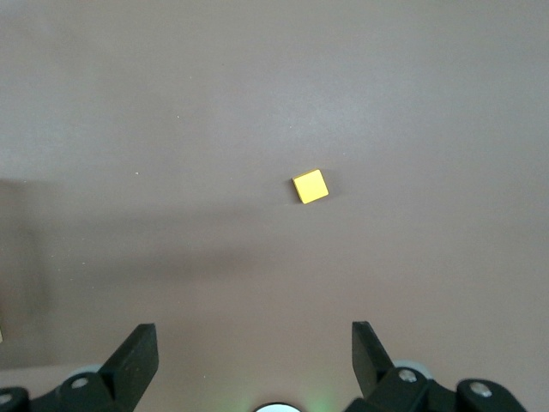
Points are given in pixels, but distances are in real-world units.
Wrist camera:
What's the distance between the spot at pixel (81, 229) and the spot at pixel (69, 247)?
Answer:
48 mm
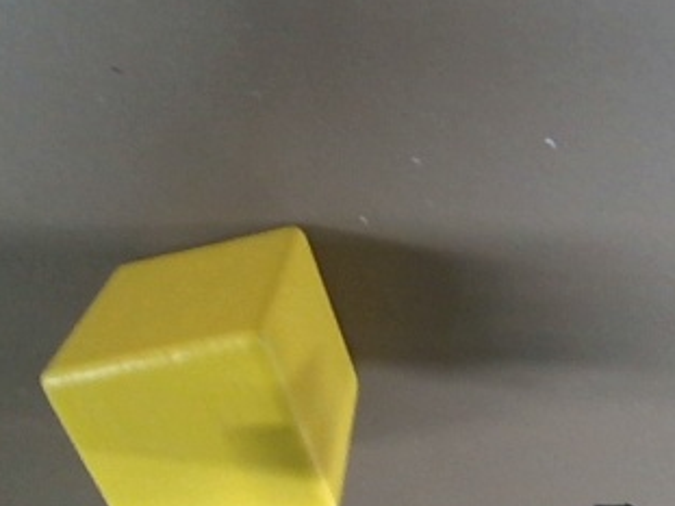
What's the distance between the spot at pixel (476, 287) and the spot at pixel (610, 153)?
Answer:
48 mm
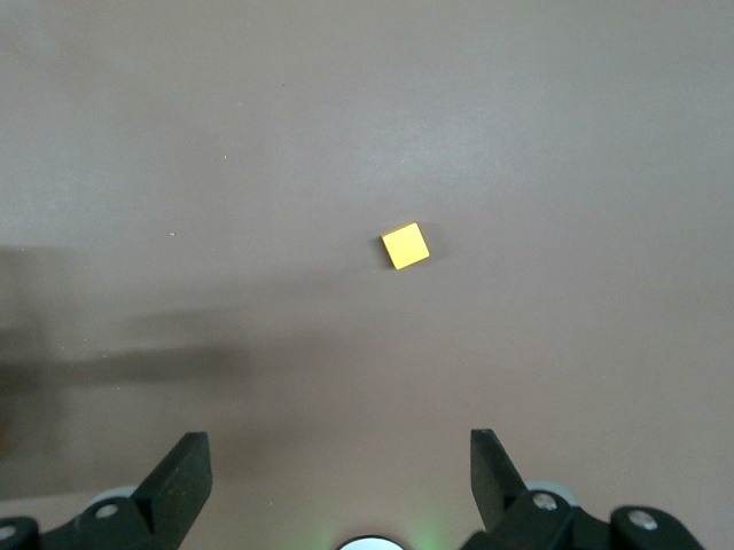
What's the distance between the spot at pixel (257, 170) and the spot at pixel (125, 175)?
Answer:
191 mm
